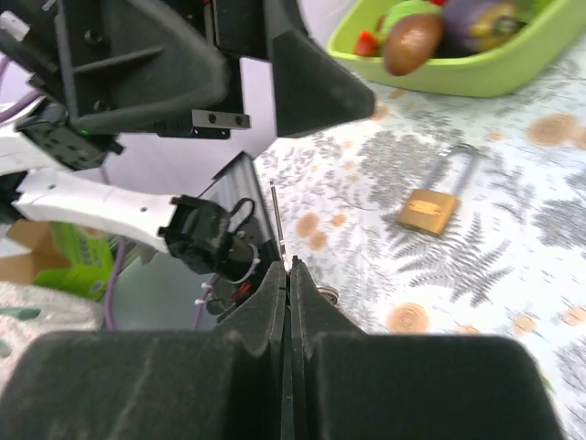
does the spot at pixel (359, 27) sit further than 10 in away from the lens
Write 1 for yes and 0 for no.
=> 1
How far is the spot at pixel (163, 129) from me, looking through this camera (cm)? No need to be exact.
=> 19 cm.
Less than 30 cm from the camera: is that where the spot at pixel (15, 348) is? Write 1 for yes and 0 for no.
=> 0
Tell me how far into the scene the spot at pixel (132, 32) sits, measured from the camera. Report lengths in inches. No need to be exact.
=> 5 in.
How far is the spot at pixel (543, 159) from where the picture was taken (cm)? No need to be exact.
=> 34 cm.
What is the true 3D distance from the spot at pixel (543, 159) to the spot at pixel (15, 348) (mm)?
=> 909 mm.
